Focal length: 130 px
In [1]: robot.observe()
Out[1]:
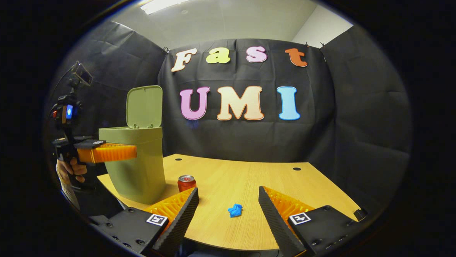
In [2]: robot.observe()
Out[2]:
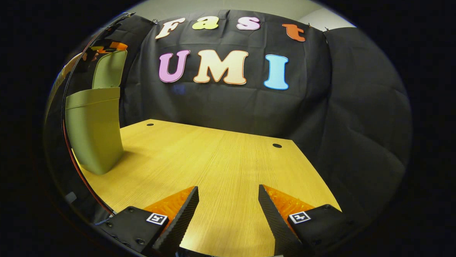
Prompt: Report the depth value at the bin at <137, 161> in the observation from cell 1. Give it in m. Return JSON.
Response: {"estimate_m": 0.266}

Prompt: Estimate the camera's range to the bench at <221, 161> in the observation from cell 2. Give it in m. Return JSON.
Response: {"estimate_m": 0.442}

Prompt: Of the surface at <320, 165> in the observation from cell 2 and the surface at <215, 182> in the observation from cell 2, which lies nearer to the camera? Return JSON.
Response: {"estimate": "surface at <215, 182> in the observation from cell 2"}

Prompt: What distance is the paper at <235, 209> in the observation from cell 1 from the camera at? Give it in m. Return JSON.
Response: {"estimate_m": 0.297}

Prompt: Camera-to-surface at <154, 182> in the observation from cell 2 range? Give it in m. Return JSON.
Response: {"estimate_m": 0.268}

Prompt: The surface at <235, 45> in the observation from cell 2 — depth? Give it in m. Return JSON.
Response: {"estimate_m": 0.732}

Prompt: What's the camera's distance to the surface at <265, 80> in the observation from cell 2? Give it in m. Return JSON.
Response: {"estimate_m": 0.760}

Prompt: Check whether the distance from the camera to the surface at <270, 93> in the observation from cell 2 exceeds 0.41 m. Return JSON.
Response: {"estimate": true}

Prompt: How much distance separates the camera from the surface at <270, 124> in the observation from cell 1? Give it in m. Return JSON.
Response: {"estimate_m": 0.904}

